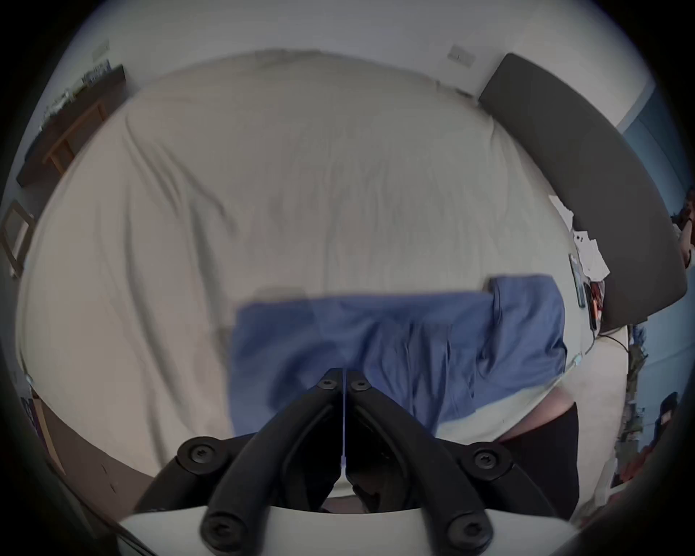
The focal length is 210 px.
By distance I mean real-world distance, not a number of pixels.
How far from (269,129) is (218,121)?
0.312ft

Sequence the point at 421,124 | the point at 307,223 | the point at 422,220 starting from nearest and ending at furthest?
the point at 307,223 < the point at 422,220 < the point at 421,124

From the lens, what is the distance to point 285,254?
18.4 centimetres

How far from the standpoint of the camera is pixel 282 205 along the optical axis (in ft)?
0.63

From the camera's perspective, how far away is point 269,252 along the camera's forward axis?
18.1 centimetres

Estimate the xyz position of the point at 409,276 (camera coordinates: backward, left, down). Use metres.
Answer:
(-0.208, -0.064, -0.002)

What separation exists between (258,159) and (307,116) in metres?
0.12

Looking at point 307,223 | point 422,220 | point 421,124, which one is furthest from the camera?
point 421,124

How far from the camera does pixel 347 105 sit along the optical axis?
0.28m

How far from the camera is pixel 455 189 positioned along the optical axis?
0.881 feet

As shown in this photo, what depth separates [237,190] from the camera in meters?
0.18

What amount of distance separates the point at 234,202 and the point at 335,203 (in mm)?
105

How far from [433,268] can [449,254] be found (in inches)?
1.30

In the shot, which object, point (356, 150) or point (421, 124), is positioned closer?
point (356, 150)

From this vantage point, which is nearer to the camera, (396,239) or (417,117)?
(396,239)

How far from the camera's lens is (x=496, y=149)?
39.7 cm

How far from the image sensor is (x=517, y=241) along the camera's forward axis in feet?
0.92

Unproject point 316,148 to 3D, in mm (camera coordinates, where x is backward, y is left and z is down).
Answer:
(-227, 39, -166)

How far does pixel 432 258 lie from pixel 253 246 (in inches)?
7.39

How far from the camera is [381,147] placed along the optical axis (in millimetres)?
256

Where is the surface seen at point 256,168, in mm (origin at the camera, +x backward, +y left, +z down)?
(-198, 104, -126)

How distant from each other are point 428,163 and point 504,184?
226mm
